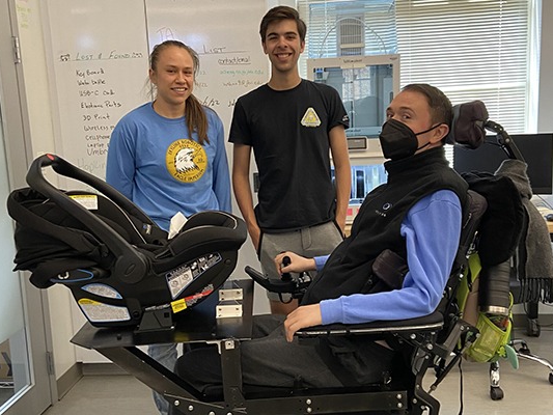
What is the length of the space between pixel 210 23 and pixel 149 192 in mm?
1289

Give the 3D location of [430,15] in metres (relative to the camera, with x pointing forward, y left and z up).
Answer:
(3.49, -1.02, 1.28)

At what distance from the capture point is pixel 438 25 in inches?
138

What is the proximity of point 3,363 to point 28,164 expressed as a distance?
0.95m

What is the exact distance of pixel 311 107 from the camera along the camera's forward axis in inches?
89.7

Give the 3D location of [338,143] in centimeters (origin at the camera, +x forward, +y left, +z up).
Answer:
(238, -28, 29)

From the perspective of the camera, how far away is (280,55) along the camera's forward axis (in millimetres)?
2192

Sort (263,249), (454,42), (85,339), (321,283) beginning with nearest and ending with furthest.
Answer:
(85,339)
(321,283)
(263,249)
(454,42)

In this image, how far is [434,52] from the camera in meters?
3.54

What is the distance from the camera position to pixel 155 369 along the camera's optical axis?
1333mm

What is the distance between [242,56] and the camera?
2.88 meters

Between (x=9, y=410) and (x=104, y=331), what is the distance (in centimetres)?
142

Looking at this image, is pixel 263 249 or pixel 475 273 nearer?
pixel 475 273

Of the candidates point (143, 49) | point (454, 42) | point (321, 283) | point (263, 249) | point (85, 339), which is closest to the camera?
point (85, 339)

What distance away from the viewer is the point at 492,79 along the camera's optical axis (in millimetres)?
3540

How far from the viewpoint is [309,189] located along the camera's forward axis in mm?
2259

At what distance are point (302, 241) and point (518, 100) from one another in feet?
7.11

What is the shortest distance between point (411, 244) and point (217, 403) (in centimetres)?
65

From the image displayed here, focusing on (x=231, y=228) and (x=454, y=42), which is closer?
(x=231, y=228)

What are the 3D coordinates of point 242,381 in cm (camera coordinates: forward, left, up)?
(139, 9, -46)

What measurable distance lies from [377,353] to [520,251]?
0.51 meters

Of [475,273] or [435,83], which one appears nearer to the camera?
[475,273]

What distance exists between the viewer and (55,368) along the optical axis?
274cm
